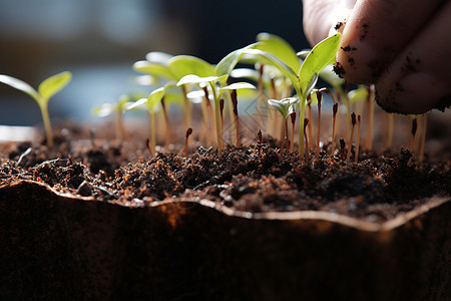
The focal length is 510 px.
Measured from the camera, the green leaf at x=318, y=60 is 14.1 cm away.
In camera coordinates, the pale green stem at x=217, y=119 has a depth of 16.1 cm.
The spot at pixel x=123, y=220 sits 13.4 cm from the camera.
Along the camera's viewing axis, the spot at pixel x=423, y=19 is 12.6 cm out.
The estimated depth of the spot at pixel x=433, y=56 from the camera is 12.5 cm.
The camera sees the spot at pixel x=412, y=179 at a depth of 14.8 cm.
